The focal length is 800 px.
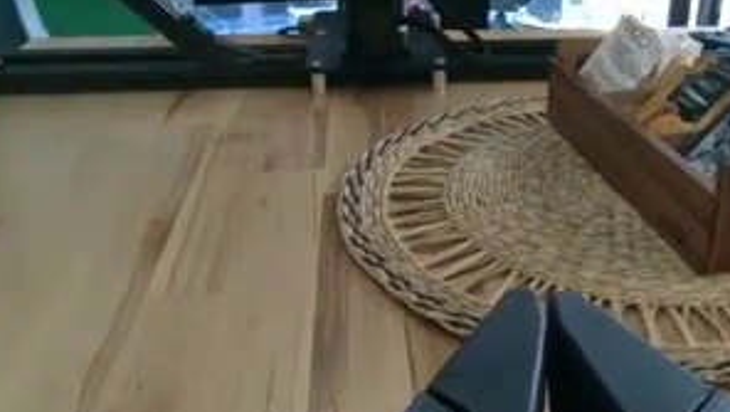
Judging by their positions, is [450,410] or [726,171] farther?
[726,171]

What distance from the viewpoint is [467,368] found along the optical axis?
0.079 metres

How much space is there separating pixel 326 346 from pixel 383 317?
0.111 feet

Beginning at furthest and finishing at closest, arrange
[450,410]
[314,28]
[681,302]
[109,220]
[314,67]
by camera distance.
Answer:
[314,28], [314,67], [109,220], [681,302], [450,410]

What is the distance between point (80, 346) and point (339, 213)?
0.540 feet

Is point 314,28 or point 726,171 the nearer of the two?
point 726,171

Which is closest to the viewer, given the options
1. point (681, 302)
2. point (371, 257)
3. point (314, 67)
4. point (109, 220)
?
point (681, 302)

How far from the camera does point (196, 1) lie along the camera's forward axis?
3.243 ft

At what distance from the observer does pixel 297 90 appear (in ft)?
2.339

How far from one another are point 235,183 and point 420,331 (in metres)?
0.210

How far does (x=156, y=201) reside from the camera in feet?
1.732

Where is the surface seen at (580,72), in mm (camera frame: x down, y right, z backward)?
(-97, 157, -564)

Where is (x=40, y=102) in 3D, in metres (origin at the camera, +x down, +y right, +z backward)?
(-0.086, -0.264, -0.702)

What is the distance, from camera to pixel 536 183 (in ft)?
1.700

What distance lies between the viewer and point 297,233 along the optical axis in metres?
0.482

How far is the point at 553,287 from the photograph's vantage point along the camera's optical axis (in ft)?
1.340

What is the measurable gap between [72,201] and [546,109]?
340 mm

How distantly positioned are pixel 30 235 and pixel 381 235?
0.665ft

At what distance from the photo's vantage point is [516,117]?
0.627m

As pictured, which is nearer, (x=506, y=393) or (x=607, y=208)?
(x=506, y=393)

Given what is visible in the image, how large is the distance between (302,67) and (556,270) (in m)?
0.369

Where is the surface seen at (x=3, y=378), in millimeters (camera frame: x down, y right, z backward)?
(75, -154, -373)

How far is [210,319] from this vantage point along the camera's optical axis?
40.5cm
